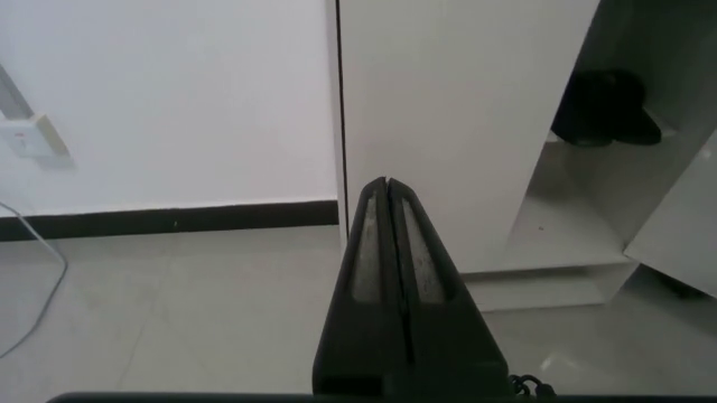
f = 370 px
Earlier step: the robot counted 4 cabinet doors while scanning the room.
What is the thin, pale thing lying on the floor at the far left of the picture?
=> A cable
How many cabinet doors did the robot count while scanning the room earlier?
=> The robot counted 4 cabinet doors.
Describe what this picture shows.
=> A black gripper points toward a pale cabinet with an open compartment holding a dark item, beside a white wall with a dark baseboard and a light floor.
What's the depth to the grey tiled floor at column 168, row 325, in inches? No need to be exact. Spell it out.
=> Twenty-four inches.
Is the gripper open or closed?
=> Closed
